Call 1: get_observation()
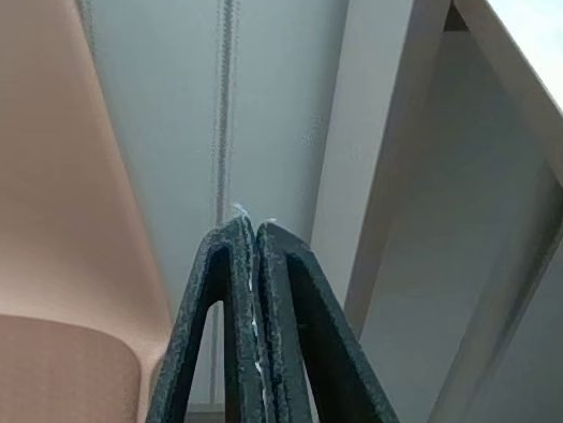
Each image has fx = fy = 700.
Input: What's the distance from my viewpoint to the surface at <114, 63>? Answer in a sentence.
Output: It's roughly 61.9 cm from the lens.
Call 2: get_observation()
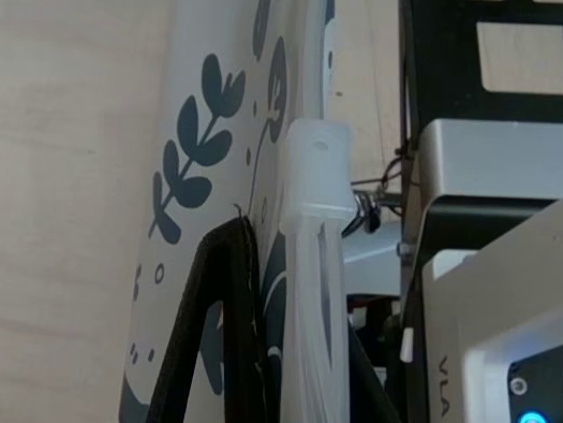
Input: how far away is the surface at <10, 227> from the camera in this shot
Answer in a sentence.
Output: It's about 23.0 cm away.
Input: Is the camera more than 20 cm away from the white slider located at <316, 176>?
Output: no
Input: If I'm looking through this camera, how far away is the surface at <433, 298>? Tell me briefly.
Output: 42.1 cm.
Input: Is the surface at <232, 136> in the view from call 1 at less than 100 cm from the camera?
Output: yes
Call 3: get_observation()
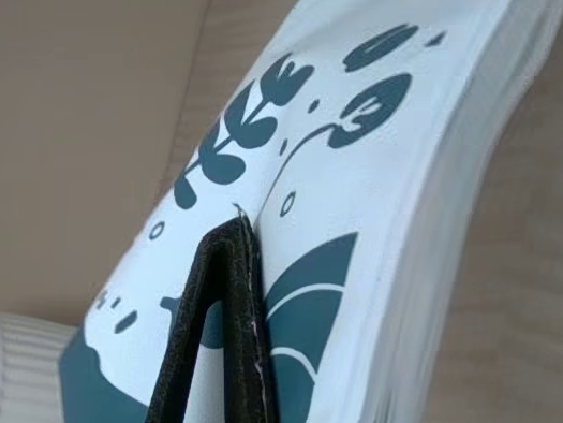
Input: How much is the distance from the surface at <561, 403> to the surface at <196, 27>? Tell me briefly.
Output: 30.0 cm
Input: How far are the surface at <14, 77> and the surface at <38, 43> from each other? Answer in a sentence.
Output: The distance is about 2.3 cm.
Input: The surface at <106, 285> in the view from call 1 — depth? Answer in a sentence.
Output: The depth is 59.2 cm.
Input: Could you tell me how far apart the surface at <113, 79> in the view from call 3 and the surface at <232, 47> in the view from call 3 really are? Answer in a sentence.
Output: It comes to 6.8 cm.
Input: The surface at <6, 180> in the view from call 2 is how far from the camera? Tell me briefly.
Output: 23.5 cm or so.
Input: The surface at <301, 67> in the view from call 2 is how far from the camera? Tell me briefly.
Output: Roughly 9.7 cm from the viewpoint.
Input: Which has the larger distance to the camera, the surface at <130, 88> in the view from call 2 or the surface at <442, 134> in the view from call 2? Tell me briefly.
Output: Farther: the surface at <442, 134> in the view from call 2
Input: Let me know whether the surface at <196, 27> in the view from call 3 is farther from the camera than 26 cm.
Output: yes
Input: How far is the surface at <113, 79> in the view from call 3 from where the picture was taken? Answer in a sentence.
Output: That's 38.5 cm.
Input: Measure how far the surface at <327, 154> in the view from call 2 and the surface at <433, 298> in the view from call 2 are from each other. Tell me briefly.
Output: Just about 34.8 cm.
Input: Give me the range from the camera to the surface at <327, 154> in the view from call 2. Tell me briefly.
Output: Estimated at 8.7 cm.
